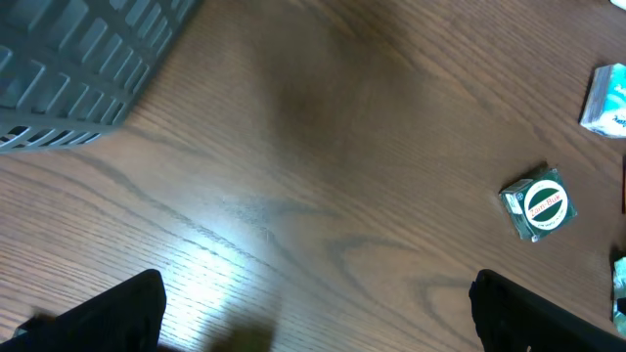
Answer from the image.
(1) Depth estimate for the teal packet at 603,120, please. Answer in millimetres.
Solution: Roughly 357 millimetres
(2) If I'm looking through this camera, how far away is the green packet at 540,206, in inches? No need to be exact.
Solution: Roughly 14 inches
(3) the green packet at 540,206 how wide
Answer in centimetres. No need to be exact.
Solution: Roughly 7 centimetres
